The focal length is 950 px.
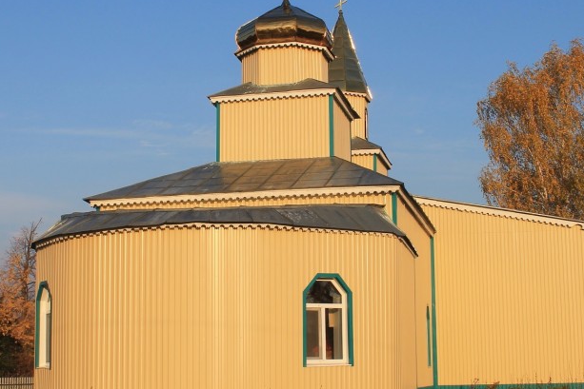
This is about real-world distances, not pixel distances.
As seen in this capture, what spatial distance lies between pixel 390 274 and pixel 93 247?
458cm

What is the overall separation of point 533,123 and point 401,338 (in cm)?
1921

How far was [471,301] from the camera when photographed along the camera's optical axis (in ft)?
63.2

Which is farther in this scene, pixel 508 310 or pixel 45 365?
pixel 508 310

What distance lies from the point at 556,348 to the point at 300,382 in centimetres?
741

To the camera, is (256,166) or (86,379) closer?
(86,379)

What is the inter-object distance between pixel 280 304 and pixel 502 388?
6.78 m

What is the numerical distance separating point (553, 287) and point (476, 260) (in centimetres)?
163

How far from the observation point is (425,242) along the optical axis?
1896 centimetres

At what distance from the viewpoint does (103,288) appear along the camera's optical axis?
14049 mm

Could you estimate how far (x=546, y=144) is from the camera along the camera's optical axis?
32.5 m

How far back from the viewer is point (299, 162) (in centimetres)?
1844

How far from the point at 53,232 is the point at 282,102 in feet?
19.7

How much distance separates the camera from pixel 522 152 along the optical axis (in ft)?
108

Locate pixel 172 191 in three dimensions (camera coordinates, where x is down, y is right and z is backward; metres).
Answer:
(-0.05, -2.19, -17.41)

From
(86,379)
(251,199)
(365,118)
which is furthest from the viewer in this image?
(365,118)

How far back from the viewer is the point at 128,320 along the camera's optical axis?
1383cm

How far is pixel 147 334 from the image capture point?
45.0ft

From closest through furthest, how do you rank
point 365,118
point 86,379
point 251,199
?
point 86,379, point 251,199, point 365,118

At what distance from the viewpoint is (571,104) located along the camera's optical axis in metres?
32.5

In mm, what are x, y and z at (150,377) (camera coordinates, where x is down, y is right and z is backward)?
(2643, -2051, -13618)

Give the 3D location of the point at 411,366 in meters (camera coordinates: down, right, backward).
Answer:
(2.93, 2.03, -16.04)

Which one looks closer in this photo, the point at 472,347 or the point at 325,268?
the point at 325,268
